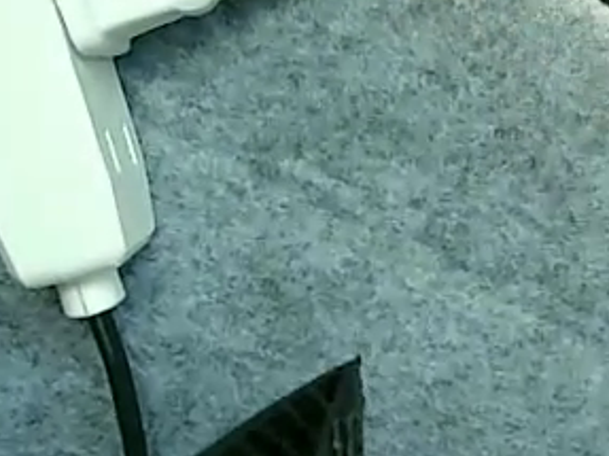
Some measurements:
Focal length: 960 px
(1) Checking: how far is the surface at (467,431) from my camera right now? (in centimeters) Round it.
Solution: 18
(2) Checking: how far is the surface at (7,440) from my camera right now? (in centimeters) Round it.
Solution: 19
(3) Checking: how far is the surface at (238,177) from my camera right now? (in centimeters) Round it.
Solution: 17
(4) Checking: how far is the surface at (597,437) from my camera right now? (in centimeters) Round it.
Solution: 17
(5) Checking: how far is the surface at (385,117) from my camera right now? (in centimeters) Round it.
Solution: 17
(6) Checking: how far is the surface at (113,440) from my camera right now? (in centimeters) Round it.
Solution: 19
